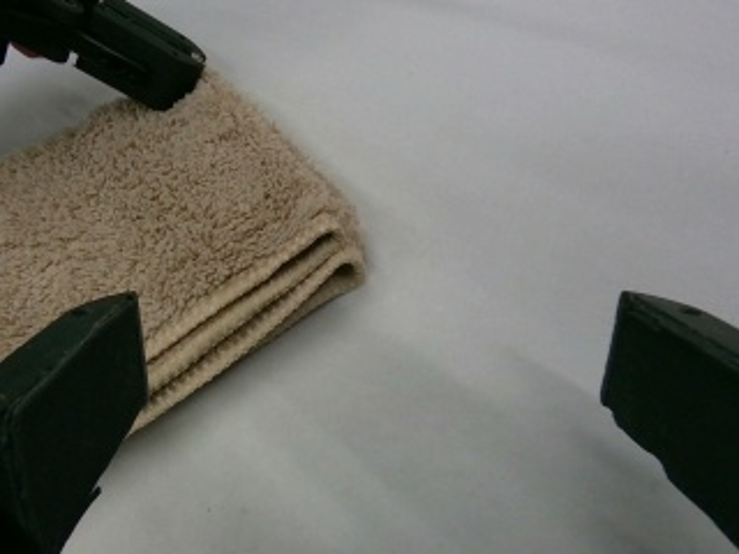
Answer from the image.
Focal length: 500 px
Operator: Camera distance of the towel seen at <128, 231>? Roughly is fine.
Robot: Roughly 15 centimetres.
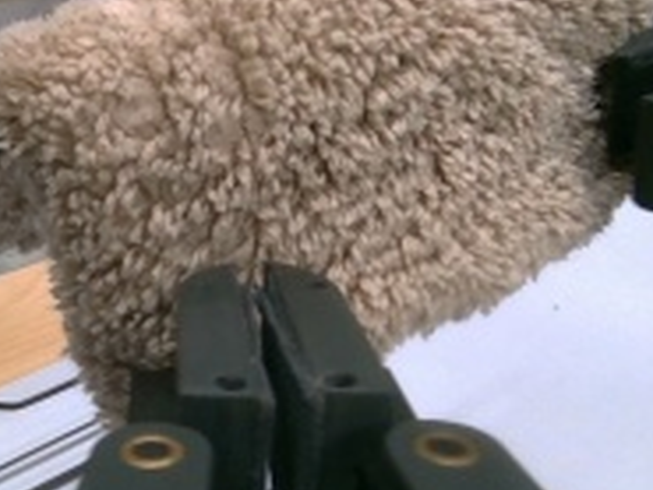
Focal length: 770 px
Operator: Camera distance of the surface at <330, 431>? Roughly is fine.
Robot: Roughly 8 centimetres.
